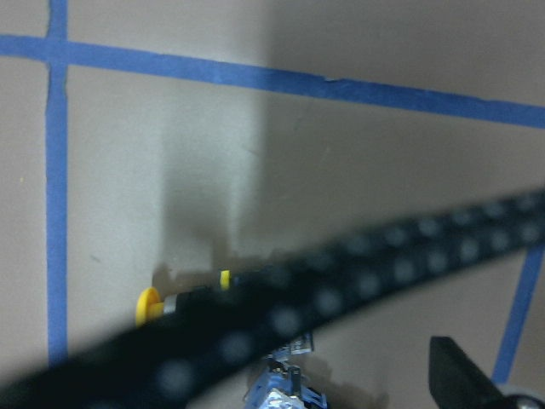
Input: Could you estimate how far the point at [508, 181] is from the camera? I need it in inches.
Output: 7.7 in.
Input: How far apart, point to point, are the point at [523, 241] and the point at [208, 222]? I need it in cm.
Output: 16.2 cm.
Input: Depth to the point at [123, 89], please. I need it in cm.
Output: 18.1 cm.
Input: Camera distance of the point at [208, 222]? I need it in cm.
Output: 19.7 cm.
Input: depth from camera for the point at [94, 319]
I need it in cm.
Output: 20.7 cm.
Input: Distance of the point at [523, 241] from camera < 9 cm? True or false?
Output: False.
